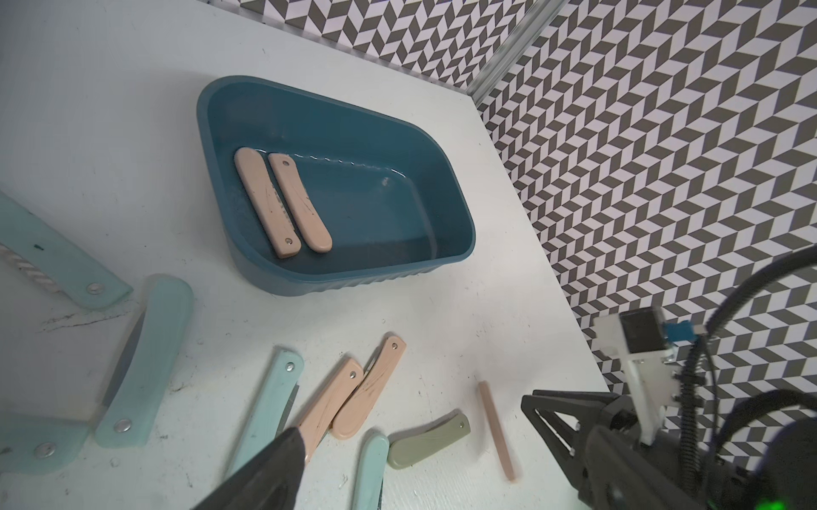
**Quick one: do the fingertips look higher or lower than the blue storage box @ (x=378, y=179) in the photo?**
Lower

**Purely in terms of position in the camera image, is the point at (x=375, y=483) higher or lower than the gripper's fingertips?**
Lower

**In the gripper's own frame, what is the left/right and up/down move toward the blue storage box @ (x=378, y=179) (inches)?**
Left 2.7in and up 0.9in

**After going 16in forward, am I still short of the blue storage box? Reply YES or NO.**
NO

